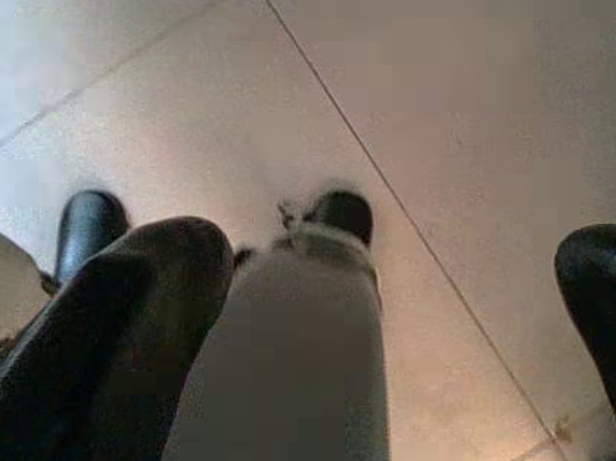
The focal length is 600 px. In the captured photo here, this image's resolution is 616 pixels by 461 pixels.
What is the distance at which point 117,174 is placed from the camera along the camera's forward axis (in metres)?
0.646

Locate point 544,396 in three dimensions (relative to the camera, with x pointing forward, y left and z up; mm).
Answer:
(610, -240, -168)

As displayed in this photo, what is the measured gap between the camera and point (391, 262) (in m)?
0.585

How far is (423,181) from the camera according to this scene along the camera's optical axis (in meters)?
0.605

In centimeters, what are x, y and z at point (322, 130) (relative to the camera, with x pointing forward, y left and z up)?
(61.0, -1.5, 10.3)

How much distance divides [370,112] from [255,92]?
0.396ft

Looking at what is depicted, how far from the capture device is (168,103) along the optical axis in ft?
2.052

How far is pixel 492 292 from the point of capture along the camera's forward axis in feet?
2.003

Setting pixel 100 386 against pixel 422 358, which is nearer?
pixel 100 386

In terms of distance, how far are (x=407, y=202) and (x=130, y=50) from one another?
0.329m

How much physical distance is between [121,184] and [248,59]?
19.0 cm

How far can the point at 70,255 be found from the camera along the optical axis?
0.611 m

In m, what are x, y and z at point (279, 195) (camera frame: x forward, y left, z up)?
(0.623, 0.029, 0.037)

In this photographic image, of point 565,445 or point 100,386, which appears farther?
point 565,445

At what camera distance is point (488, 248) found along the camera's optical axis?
61.0 centimetres

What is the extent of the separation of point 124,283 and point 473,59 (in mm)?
570

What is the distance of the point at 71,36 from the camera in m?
0.629

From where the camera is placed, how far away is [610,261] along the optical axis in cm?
8.3

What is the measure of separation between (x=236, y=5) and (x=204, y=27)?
0.133ft

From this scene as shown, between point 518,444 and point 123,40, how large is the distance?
574 millimetres

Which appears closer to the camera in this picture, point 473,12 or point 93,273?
point 93,273
